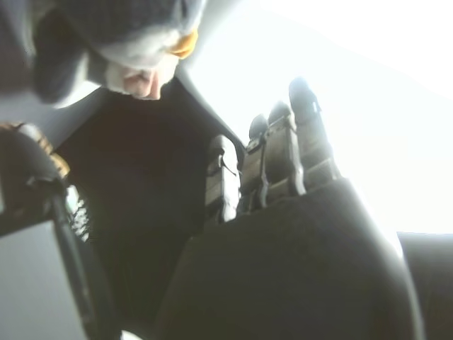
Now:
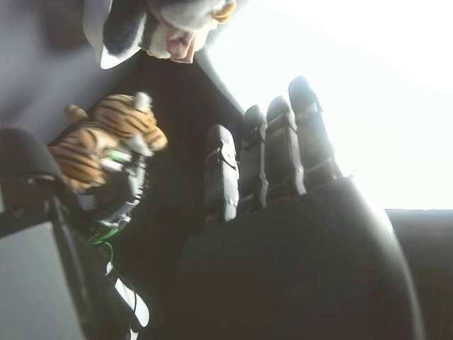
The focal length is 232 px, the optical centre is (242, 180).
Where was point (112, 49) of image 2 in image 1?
[46, 100]
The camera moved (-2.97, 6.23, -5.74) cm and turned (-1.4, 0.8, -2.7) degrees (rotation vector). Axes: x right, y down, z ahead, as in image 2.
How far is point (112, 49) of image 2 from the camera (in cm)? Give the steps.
Match in image 1: (46, 100)
Lens distortion: small
Corrected for the turn = (46, 100) rotated by (1.4, -0.8, 2.7) degrees = (43, 83)
Disparity in x = 43 - 112 = -69 px
Pixels from centre = 43 - 242 = -199 px
Depth = (focal length * move right - pixels from centre * move ahead) / disparity = (232 * (-2.97) - (-199) * (-5.74)) / (-69) = (-689.04 - 1142.26) / (-69) = -1831.3 / (-69) = 26.5 cm
